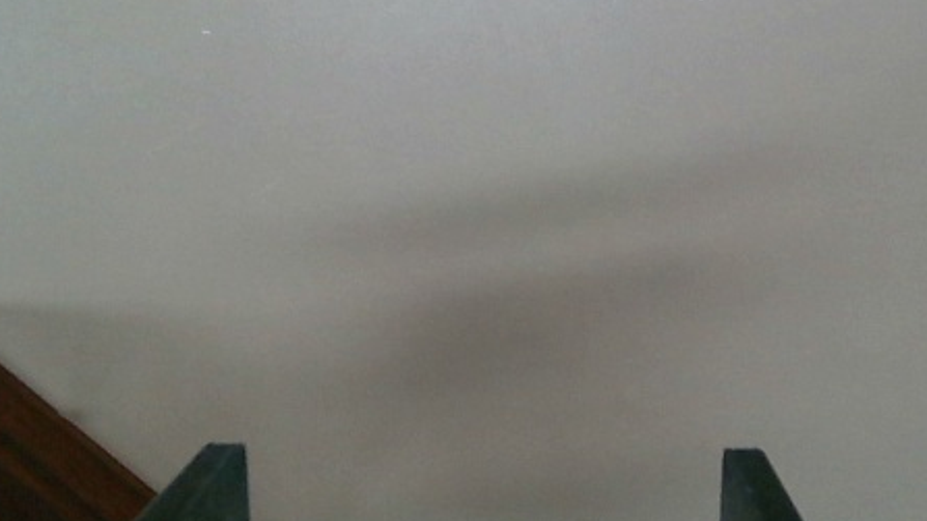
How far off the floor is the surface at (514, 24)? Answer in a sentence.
Relative to the floor, the height of the surface at (514, 24) is 0.0 cm.
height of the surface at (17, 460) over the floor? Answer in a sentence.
The surface at (17, 460) is 7.0 cm above the floor.
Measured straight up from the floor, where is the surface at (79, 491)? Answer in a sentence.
Relative to the floor, the height of the surface at (79, 491) is 6.1 cm.
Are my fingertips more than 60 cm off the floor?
nope
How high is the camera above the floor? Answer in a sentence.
The camera is 55.3 cm above the floor.
